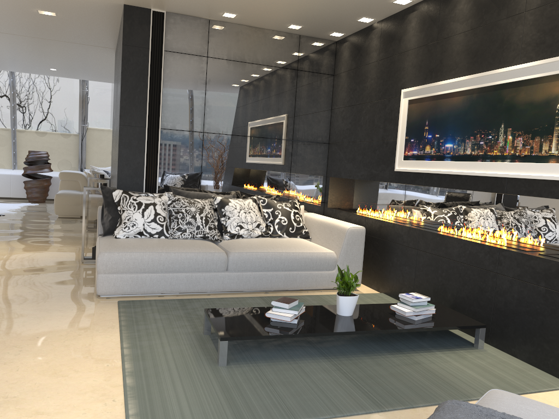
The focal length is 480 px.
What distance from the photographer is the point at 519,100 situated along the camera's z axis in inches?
137

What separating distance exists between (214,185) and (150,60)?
159 cm

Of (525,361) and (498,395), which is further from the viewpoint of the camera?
(525,361)

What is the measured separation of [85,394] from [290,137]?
4.22m

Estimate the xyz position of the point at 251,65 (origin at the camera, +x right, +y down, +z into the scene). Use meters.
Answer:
(-0.34, -1.74, 5.86)

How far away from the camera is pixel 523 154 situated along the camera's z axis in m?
3.42

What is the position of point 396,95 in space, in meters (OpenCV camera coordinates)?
(1.19, -1.16, 4.92)

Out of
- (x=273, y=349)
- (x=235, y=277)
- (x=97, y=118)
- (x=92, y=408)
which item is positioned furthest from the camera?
(x=97, y=118)

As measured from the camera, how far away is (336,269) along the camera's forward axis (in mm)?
4979

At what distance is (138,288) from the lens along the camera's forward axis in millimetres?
4295

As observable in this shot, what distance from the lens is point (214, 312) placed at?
11.2 feet

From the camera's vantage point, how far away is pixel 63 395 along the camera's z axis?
2.50m

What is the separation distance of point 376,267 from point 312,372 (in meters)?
2.39

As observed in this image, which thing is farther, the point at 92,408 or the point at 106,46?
the point at 106,46

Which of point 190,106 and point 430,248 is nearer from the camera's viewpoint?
point 430,248

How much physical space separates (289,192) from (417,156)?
2.05 metres

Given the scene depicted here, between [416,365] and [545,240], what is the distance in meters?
1.45

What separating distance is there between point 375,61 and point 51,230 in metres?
5.58

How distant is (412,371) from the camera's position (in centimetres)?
307

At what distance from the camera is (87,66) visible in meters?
9.27

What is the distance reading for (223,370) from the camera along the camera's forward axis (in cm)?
290

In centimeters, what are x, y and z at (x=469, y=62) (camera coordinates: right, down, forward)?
(155, -121, 397)

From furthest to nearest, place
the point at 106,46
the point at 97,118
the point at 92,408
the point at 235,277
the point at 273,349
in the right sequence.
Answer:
the point at 97,118, the point at 106,46, the point at 235,277, the point at 273,349, the point at 92,408
